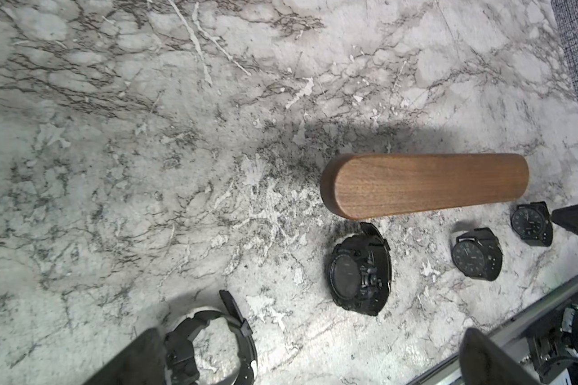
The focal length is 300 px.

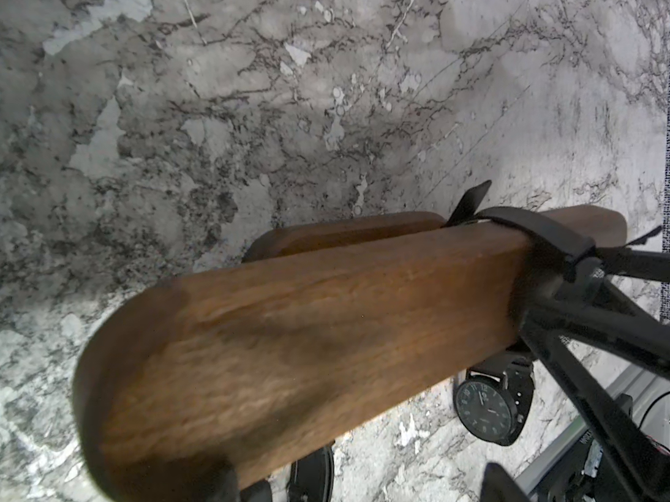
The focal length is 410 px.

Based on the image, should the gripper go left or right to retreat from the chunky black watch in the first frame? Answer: left
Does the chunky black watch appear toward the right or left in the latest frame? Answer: right
